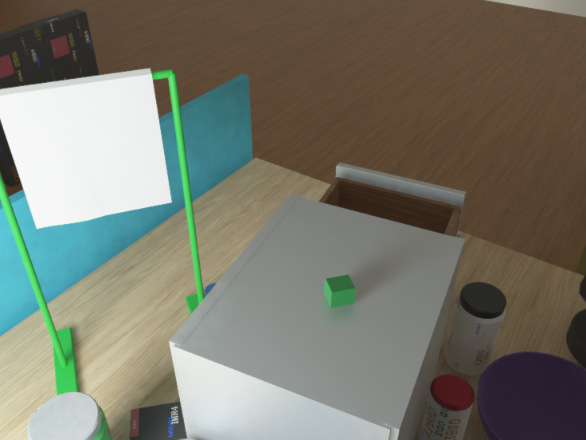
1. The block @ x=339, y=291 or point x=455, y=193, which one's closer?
The block @ x=339, y=291
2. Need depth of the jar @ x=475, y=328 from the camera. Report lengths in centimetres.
81.9 centimetres
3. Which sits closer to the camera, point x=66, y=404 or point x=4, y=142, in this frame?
Point x=66, y=404
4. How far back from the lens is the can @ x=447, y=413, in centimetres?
68.8 centimetres
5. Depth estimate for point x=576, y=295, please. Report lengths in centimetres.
102.5 centimetres
